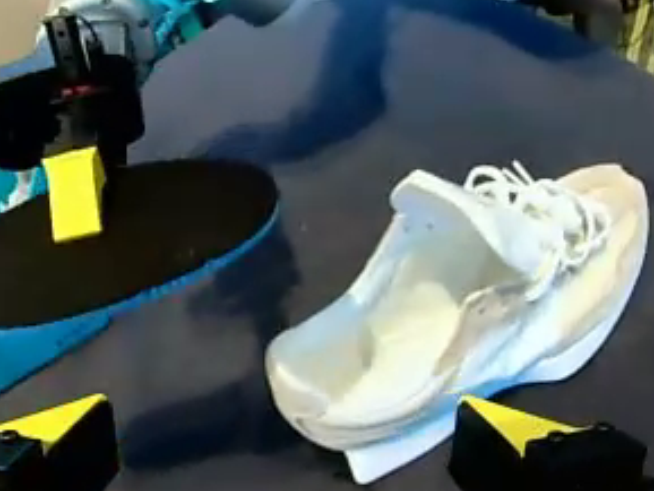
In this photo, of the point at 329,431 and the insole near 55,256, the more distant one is the point at 329,431.
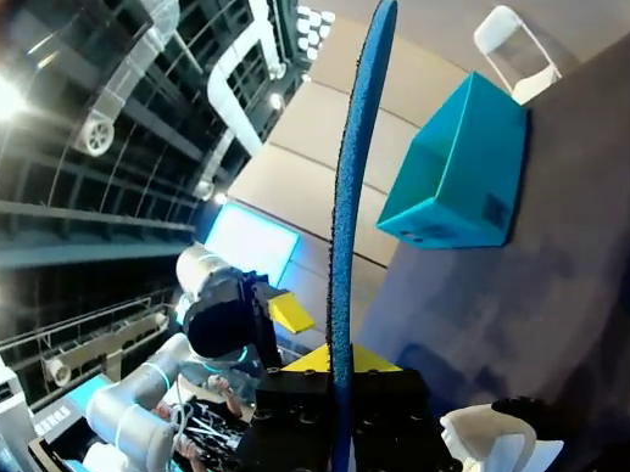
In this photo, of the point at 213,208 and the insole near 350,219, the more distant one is the point at 213,208.
